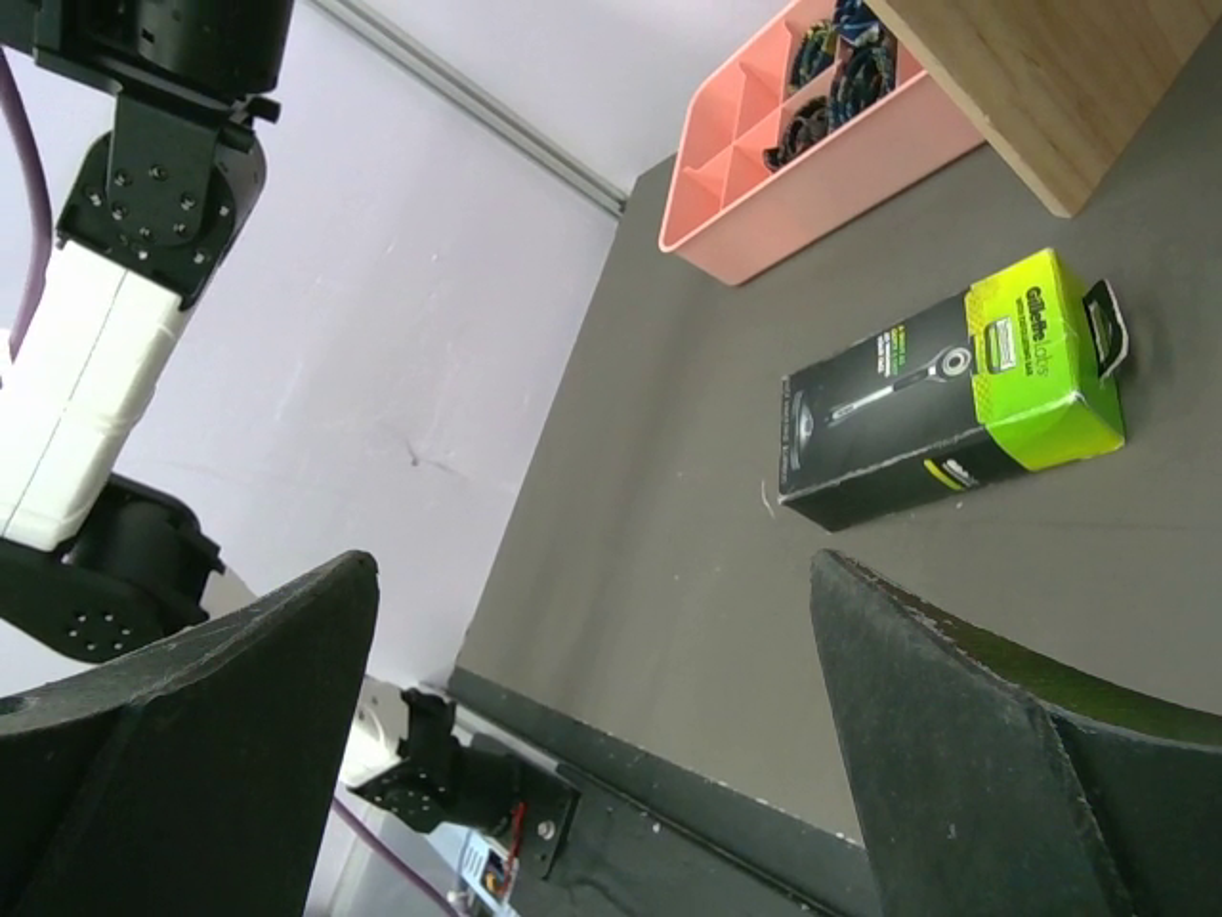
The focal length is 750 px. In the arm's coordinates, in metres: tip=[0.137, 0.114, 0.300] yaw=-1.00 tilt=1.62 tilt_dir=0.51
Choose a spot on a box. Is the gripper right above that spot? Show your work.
Box: pixel (986, 390)
Going straight down, the gripper lands at: (1198, 857)
Offset right in the image ~ 0.026 m, ignoring height (the point only appears left of the landing spot because of the viewpoint)
Offset up in the image ~ 0.204 m
Image right, in the arm's axes = (cos(yaw), sin(yaw)) = (cos(-1.00), sin(-1.00)) = (0.540, -0.841)
Image up, in the arm's axes = (-sin(yaw), cos(yaw)) = (0.841, 0.540)
Move = offset right * image right + offset up * image up = 0.026 * (0.540, -0.841) + 0.204 * (0.841, 0.540) = (0.186, 0.088) m
Target = tip + move = (0.137, 0.114) + (0.186, 0.088) = (0.323, 0.202) m
Length of the move = sqrt(0.186**2 + 0.088**2) = 0.206 m
Lined up (within 0.02 m)? 0.206 >= 0.02, so no
